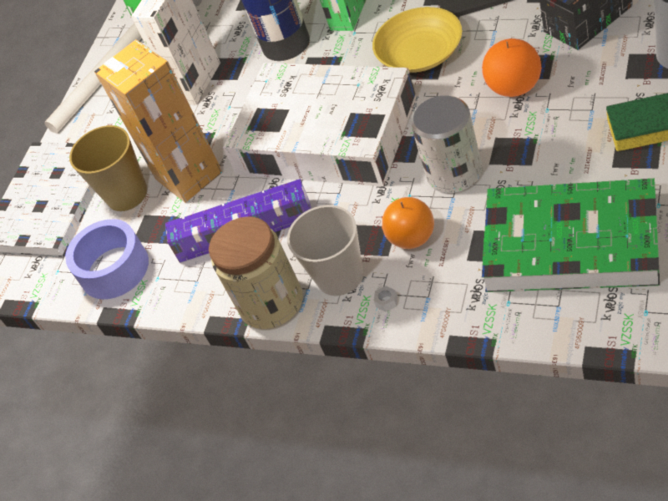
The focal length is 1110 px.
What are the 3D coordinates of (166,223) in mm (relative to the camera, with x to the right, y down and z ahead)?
(-221, -36, 1469)

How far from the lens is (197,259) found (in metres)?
1.476

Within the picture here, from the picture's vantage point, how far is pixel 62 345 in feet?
8.125

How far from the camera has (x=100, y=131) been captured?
1543 mm

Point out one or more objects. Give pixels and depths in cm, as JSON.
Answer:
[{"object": "nut", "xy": [383, 294], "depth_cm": 135.5}, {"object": "box", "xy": [260, 204], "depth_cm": 144.6}, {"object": "cup", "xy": [325, 241], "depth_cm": 139.1}]

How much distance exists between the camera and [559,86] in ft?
4.927

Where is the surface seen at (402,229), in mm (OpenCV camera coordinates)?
(84, -26, 1353)

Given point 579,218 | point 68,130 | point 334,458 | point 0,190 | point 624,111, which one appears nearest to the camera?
point 579,218

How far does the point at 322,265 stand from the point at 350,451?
35.16 inches

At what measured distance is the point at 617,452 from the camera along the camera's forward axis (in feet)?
6.519

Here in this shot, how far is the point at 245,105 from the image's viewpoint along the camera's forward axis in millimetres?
1552

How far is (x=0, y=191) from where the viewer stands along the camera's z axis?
2.848 meters

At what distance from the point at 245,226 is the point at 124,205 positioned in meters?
0.309

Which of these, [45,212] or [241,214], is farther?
[45,212]

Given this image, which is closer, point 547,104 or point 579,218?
point 579,218

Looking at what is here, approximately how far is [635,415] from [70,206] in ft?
3.566

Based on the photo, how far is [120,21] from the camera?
184.7cm

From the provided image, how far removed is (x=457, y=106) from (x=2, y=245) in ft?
2.189
